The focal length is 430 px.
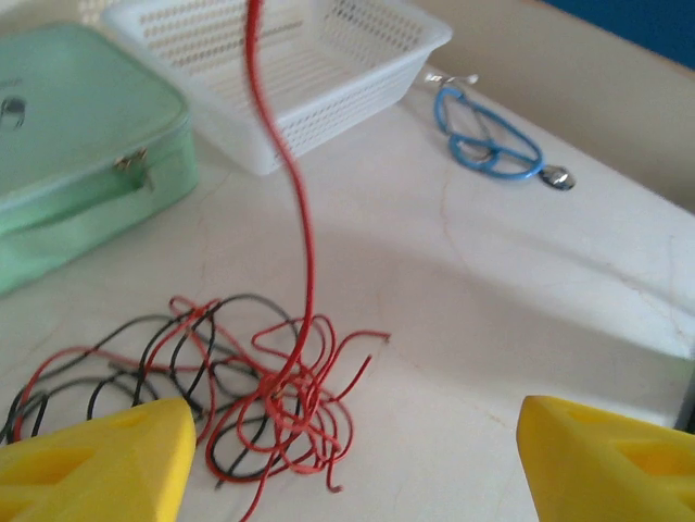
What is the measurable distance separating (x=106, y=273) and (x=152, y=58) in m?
0.21

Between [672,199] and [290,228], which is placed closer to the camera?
[290,228]

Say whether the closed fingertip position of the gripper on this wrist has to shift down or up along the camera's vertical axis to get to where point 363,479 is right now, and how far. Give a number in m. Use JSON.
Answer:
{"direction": "down", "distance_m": 0.122}

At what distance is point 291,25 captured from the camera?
2.087ft

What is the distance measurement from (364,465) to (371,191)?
0.956 feet

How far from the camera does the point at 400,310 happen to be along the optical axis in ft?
1.30

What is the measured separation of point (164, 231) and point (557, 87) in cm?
58.9

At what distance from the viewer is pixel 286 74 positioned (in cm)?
60.5

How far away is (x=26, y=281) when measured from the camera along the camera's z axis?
1.157 ft

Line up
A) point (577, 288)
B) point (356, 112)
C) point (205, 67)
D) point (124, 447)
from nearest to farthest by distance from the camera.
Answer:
point (124, 447) → point (577, 288) → point (356, 112) → point (205, 67)

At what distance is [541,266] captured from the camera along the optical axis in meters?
0.46

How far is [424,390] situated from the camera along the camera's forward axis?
352 millimetres

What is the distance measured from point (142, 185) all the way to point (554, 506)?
1.254ft

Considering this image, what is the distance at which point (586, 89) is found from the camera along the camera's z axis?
0.61 m

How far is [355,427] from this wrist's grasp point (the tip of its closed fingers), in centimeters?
25.1

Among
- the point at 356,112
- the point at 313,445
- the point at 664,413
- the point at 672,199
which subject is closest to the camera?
the point at 313,445

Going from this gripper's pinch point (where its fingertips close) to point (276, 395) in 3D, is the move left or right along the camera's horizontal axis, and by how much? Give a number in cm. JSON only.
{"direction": "left", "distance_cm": 5.6}

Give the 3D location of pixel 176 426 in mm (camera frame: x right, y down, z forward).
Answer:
(-35, 34, 87)

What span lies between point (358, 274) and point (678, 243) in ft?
1.33

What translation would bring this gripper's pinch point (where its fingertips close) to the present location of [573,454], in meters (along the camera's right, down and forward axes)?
(0.037, -0.002, -0.021)

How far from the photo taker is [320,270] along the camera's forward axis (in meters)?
0.41

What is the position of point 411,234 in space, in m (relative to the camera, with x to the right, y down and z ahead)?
(0.067, -0.028, 0.458)

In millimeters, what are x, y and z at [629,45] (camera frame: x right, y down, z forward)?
(369, -283, 555)

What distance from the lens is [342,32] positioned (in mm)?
642

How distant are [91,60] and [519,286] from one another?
0.48 metres

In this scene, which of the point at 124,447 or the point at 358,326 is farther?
the point at 358,326

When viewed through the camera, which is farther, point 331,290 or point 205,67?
point 205,67
